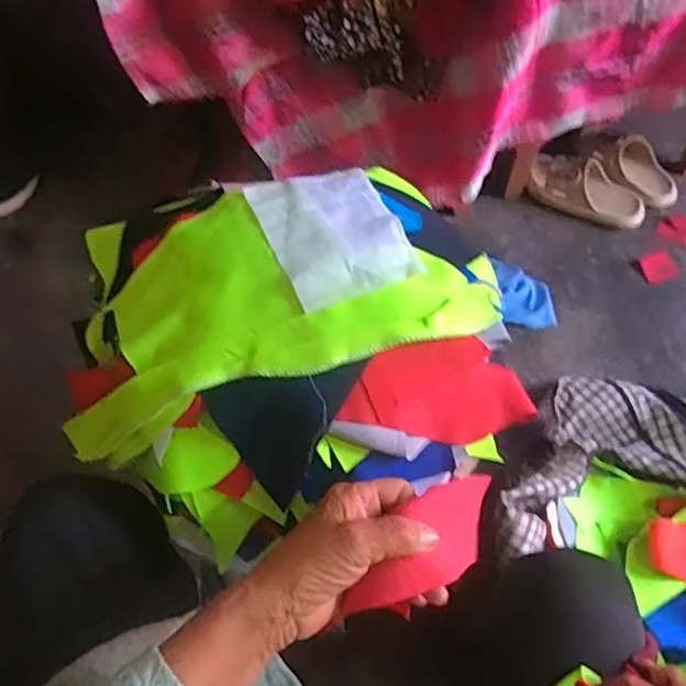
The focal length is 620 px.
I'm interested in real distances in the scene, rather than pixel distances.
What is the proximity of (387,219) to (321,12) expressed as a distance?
0.352 meters

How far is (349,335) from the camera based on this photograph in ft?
1.496

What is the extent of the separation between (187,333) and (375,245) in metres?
0.162

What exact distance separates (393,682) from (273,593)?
48.7cm

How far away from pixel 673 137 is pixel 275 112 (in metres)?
0.775

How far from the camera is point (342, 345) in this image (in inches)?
17.89

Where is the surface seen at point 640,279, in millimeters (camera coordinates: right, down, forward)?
(515, -110, 1078)

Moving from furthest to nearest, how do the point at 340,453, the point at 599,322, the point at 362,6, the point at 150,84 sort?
the point at 599,322
the point at 150,84
the point at 362,6
the point at 340,453

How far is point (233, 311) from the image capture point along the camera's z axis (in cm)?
47.4

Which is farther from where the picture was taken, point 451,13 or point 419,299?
point 451,13

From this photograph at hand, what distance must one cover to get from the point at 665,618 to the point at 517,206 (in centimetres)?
70.2

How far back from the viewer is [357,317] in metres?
0.462

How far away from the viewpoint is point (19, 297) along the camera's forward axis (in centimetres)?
113.0

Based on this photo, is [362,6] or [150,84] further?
[150,84]

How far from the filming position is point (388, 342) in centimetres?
45.7

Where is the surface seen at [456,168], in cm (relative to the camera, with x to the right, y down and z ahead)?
(16.7, -25.5, 91.0)

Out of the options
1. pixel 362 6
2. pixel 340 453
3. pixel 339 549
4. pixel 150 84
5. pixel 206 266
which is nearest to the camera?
pixel 339 549

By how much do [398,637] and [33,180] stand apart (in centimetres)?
96.4

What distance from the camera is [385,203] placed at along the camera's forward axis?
0.535 metres

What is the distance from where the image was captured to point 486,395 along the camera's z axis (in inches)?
18.88

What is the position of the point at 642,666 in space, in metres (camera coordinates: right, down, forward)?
(0.199, 0.215, 0.413)

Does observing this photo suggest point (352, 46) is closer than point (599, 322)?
Yes

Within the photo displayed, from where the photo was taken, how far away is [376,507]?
0.393m
